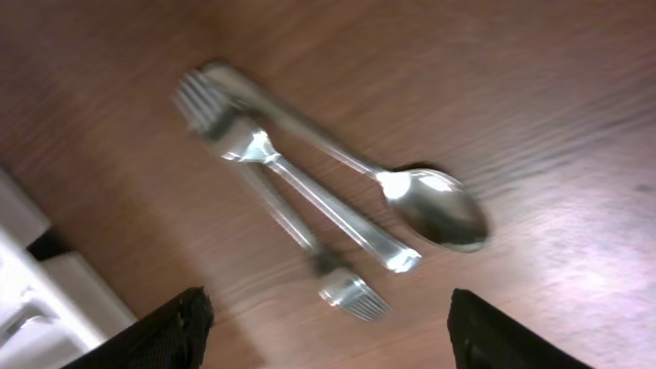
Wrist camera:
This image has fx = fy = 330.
The camera's distance to the surface at x=424, y=311 comes out to 23.7 cm.
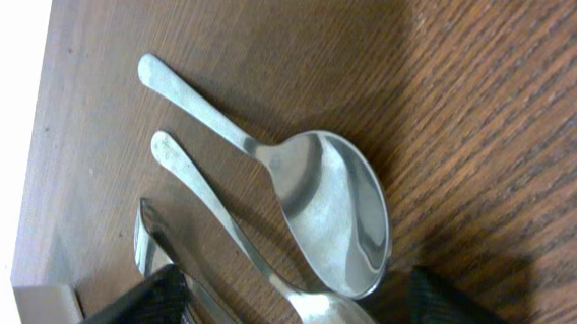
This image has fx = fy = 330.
The camera's distance to the surface at x=50, y=130 comes out to 34.3 cm.
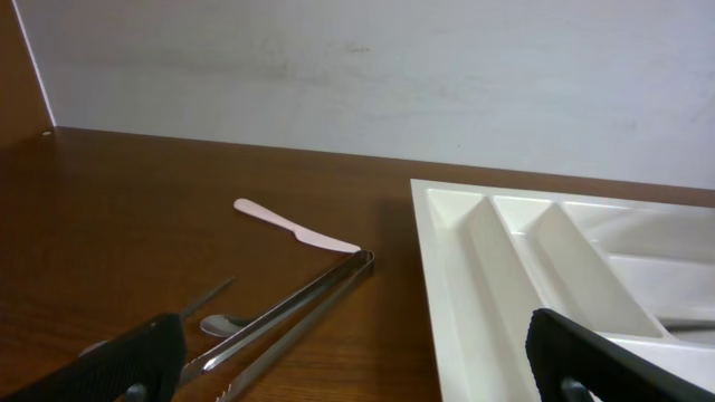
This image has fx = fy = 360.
The camera's distance to the surface at x=276, y=168 comes out to 56.1 cm.
